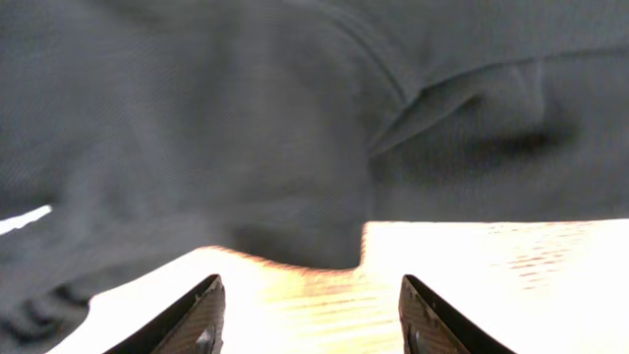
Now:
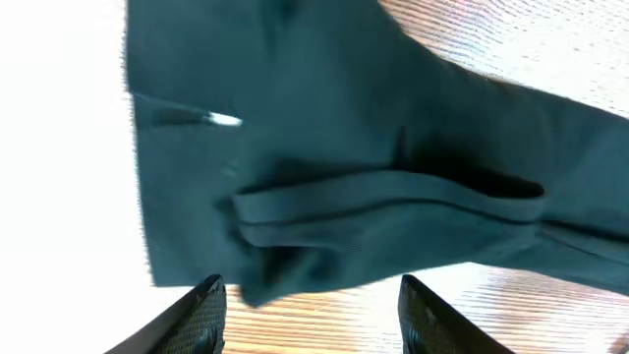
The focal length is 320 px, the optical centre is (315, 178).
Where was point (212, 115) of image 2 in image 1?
out of view
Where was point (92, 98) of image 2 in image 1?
out of view
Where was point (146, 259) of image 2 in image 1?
out of view
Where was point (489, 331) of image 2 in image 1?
[529, 336]
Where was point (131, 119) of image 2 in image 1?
out of view
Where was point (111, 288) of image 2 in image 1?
out of view
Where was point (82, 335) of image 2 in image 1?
out of view
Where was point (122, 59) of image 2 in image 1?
out of view
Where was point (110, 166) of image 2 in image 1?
out of view
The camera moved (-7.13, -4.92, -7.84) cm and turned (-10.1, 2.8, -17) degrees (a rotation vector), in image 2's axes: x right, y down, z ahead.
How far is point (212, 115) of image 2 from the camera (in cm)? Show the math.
In image 1: out of view, so can't triangulate
Depth ≈ 15.9 cm
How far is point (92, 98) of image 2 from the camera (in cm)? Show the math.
In image 1: out of view, so can't triangulate
Depth ≈ 14.9 cm
